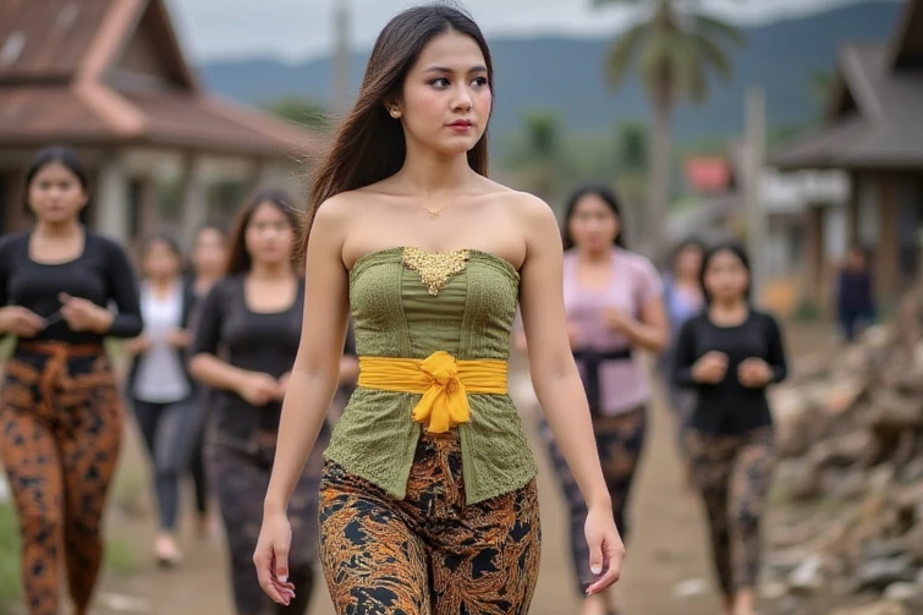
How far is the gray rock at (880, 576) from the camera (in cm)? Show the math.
Opposite edges: (853, 584), (916, 566)
Physical size ≈ 37.3 cm
Size in pixels = √((916 − 853)² + (584 − 566)²) = 66 px
Focal length ≈ 1820 px
Distance = focal length × physical size / size in pixels = 1820 × 37.3 / 66 = 1028.6 cm
